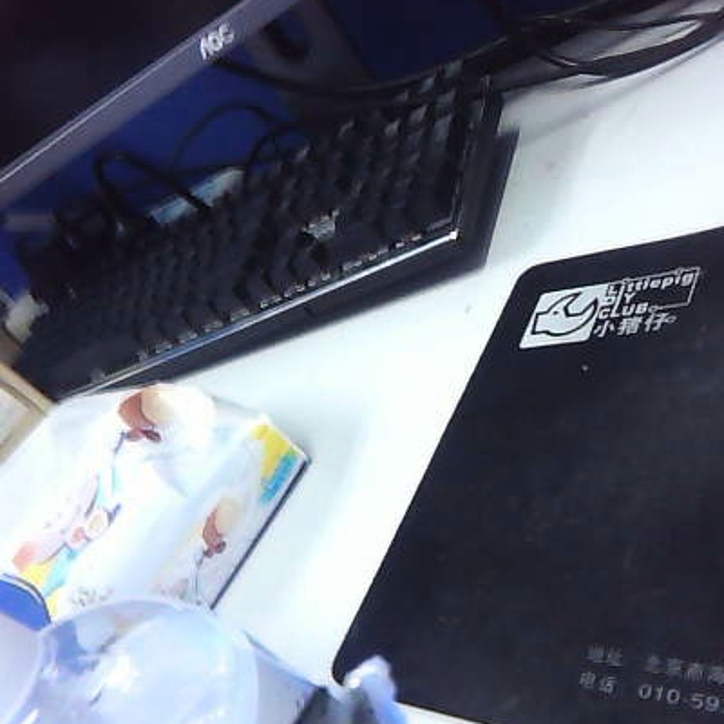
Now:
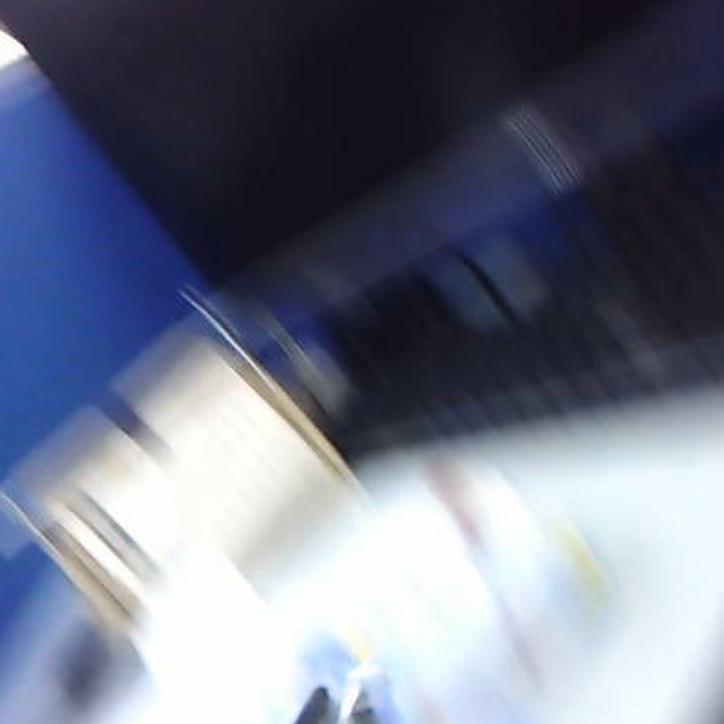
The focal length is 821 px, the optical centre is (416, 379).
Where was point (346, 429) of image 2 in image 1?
[42, 363]
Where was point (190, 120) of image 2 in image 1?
out of view
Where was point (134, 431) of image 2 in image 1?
out of view
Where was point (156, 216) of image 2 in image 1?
out of view
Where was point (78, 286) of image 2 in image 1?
out of view
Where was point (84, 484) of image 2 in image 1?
out of view
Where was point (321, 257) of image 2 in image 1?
out of view
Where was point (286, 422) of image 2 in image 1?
out of view
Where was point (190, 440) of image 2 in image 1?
out of view
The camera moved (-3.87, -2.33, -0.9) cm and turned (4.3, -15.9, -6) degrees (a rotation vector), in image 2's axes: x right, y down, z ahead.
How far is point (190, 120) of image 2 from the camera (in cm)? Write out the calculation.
Same point in image 1: out of view, so can't triangulate
Depth by eye ≈ 56.6 cm
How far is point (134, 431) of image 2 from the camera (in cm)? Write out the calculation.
Same point in image 1: out of view, so can't triangulate
Depth by eye ≈ 60.7 cm
